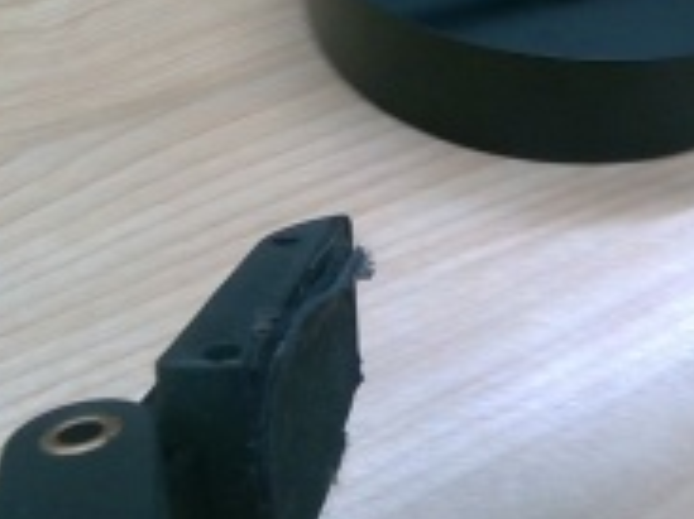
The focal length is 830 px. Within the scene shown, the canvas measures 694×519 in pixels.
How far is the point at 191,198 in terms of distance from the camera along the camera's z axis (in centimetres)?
19.4

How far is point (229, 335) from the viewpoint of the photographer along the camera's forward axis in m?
0.078

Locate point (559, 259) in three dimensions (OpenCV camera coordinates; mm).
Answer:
(45, 0, 171)

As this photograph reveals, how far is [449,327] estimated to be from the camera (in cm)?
16.4

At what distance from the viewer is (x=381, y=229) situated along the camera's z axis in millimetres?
182

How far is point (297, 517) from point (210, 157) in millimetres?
131

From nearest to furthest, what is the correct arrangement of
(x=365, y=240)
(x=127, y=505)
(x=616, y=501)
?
1. (x=127, y=505)
2. (x=616, y=501)
3. (x=365, y=240)

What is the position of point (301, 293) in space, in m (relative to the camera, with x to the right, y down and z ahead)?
(-0.004, 0.003, 0.087)

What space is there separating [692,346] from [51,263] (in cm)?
13.4

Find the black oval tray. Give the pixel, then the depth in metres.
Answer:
(517,100), 0.176 metres

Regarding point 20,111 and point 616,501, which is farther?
point 20,111

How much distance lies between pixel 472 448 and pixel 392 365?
0.023m

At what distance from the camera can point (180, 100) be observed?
8.47 inches

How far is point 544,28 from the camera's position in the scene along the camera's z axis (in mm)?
217

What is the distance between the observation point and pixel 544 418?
0.150m

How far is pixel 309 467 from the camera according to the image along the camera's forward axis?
0.281 feet

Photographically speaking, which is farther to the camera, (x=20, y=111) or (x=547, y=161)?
(x=20, y=111)

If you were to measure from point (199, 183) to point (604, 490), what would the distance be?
11.2 centimetres
